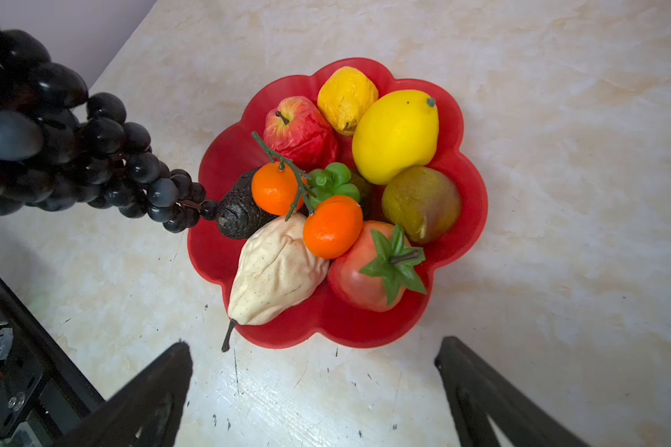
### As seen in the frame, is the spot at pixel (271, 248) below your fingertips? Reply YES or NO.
NO.

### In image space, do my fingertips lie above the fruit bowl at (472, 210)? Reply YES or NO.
NO.

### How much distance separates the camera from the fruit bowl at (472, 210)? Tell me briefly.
Estimated at 7.1in.

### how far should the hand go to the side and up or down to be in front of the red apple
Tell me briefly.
0.6in left and 1.8in up, roughly.

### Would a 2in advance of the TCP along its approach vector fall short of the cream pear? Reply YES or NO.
YES

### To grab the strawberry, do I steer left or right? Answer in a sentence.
I'm going with right.

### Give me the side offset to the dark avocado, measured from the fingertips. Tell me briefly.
Best guess: 2.6in left.

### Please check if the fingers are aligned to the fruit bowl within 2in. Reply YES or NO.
NO

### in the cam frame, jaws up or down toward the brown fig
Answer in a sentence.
Go up.

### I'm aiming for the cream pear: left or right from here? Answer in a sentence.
I'd say left.

